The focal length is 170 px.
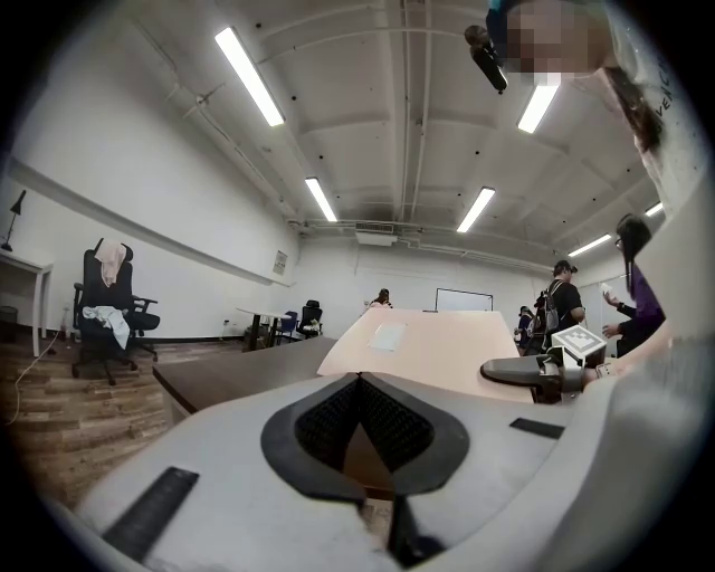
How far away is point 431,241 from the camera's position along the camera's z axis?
13.290 ft

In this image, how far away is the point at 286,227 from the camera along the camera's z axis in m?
4.042

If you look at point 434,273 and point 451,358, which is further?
point 434,273

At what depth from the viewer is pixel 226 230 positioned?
2.460 meters

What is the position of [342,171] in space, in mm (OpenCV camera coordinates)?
(-277, -2140, 2785)

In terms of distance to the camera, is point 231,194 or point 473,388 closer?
point 473,388

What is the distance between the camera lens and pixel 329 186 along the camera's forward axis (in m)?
3.195

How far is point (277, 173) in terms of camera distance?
2.757m

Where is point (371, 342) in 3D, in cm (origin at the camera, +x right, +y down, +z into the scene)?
(2.7, 10.9, 31.8)

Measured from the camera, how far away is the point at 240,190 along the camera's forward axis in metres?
2.551

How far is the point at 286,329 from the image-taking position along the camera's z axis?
3420 millimetres

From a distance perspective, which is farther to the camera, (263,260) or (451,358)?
(263,260)

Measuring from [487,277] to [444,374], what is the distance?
4835mm

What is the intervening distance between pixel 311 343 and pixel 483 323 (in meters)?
1.003

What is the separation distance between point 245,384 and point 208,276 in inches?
117.79

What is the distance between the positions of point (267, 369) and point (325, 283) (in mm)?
3933

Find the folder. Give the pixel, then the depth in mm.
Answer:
(436, 346), 269 mm

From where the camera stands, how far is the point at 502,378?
16.7 centimetres
